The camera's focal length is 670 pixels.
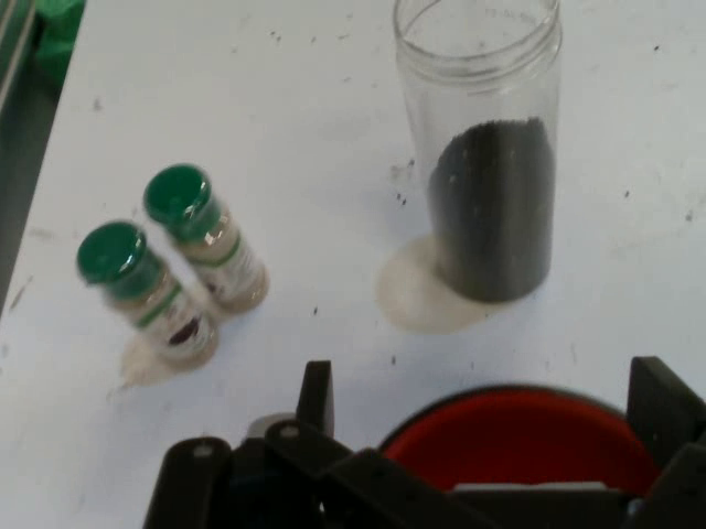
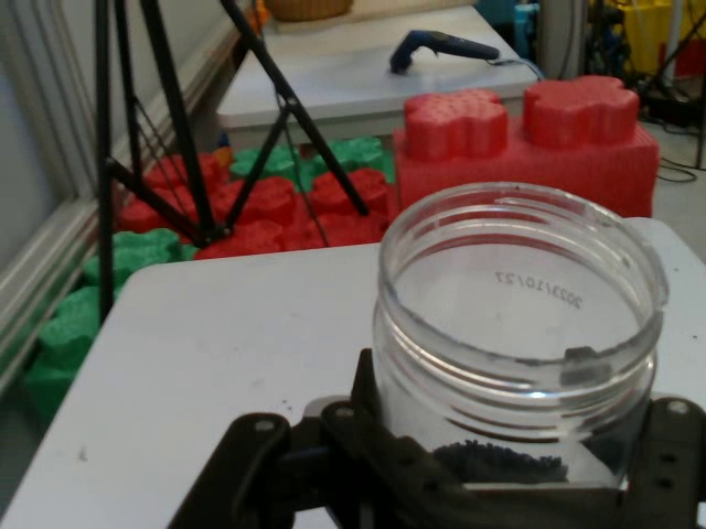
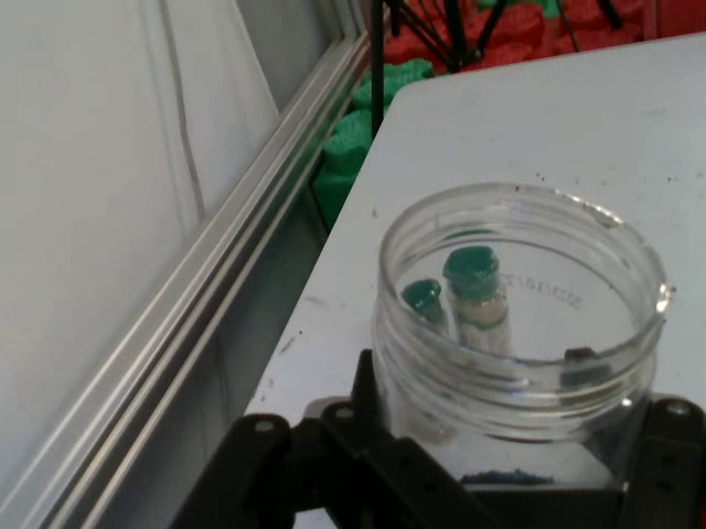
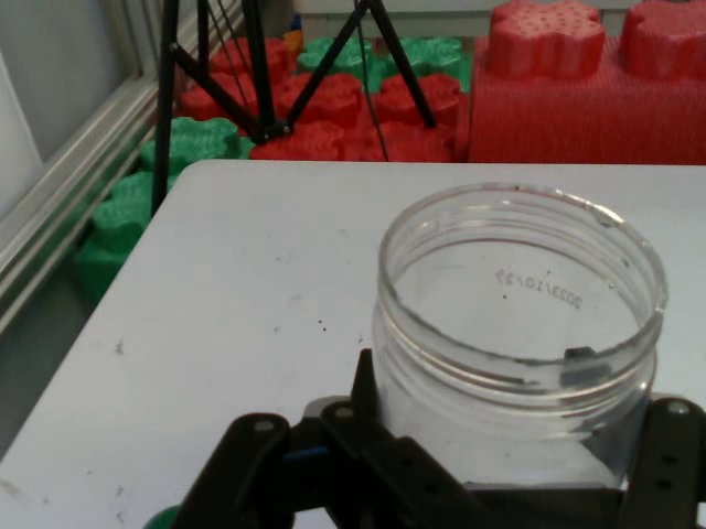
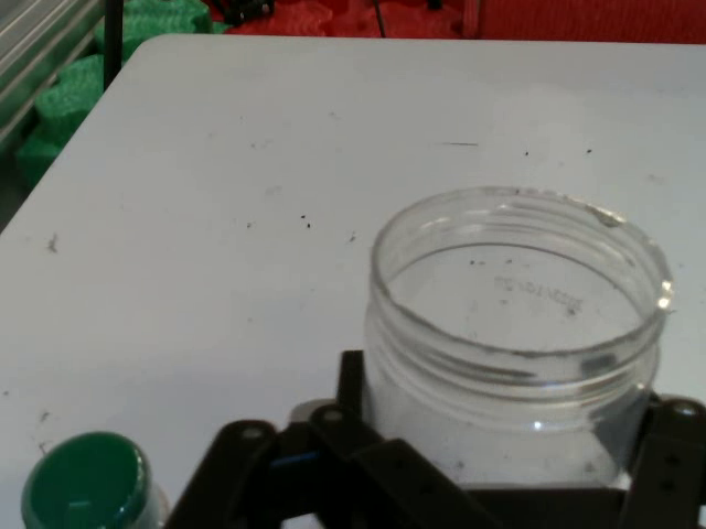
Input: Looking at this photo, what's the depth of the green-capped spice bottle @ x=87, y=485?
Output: From the viewpoint of this photo, the green-capped spice bottle @ x=87, y=485 is 198 mm away.
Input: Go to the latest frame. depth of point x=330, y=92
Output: Point x=330, y=92 lies at roughly 564 mm from the camera.
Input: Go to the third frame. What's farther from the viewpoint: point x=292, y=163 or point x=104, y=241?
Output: From the camera's viewpoint, the farther of point x=292, y=163 and point x=104, y=241 is point x=292, y=163.
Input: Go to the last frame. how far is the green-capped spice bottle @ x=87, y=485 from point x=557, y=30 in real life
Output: Between point x=557, y=30 and the green-capped spice bottle @ x=87, y=485, the distance is 612 mm.
